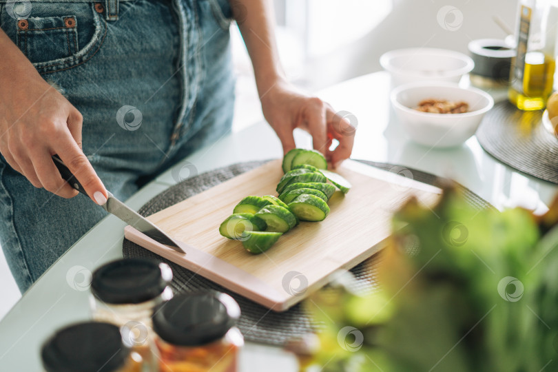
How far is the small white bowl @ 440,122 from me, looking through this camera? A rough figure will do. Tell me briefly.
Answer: I'd say 0.98 metres.
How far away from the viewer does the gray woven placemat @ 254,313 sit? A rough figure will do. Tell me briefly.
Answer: I'd say 0.70 metres.
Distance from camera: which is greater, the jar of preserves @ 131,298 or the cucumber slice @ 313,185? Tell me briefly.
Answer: Probably the cucumber slice.
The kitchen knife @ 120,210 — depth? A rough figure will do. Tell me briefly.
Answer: It's roughly 0.76 metres from the lens.
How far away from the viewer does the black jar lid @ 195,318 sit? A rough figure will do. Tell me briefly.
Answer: Maybe 0.52 metres.
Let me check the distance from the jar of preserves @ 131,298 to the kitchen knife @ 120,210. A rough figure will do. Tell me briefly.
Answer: approx 0.24 metres
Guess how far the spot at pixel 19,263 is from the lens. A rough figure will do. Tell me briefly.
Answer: That's 0.88 metres.
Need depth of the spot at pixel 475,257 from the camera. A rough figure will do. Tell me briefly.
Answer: Depth: 0.44 metres.
